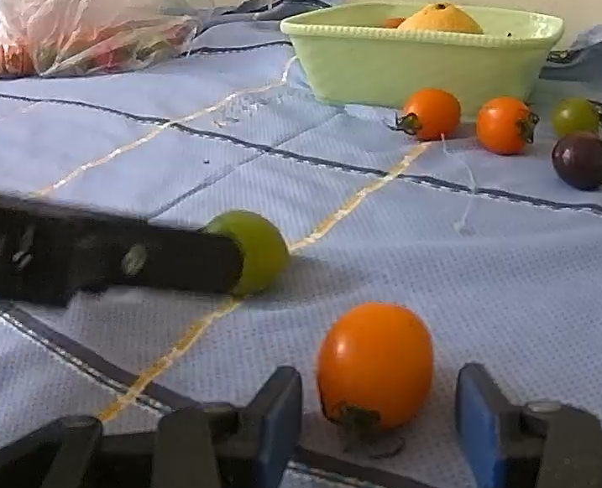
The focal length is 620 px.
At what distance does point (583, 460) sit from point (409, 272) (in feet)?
0.477

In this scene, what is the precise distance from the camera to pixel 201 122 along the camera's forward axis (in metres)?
0.378

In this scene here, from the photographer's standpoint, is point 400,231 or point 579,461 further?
point 400,231

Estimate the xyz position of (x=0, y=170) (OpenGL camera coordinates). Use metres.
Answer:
(-0.181, 0.043, -0.344)

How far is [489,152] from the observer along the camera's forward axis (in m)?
0.304

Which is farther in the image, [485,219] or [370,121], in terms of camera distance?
[370,121]

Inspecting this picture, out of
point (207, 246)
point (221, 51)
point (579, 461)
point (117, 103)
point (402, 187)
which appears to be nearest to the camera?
point (579, 461)

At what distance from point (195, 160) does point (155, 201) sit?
0.048 meters

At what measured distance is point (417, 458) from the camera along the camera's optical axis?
142mm

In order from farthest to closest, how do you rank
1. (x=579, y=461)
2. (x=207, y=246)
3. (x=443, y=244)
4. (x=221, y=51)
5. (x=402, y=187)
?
(x=221, y=51) > (x=402, y=187) > (x=443, y=244) > (x=207, y=246) > (x=579, y=461)

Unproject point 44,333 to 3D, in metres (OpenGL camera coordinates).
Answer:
(-0.091, -0.031, -0.206)

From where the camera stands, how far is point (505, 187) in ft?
0.884

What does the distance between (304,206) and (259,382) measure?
0.358 ft

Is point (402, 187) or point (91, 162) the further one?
point (91, 162)

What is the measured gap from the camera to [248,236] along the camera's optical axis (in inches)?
8.13

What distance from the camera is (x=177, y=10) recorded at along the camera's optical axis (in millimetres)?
561

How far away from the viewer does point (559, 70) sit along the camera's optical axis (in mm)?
444

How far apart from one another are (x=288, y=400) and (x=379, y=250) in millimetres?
123

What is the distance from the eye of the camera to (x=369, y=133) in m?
0.338

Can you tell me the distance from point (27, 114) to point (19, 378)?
0.309m

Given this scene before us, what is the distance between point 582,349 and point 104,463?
5.64 inches

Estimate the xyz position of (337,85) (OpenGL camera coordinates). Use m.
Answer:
(0.022, 0.099, -0.380)

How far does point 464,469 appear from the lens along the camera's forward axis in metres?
0.142
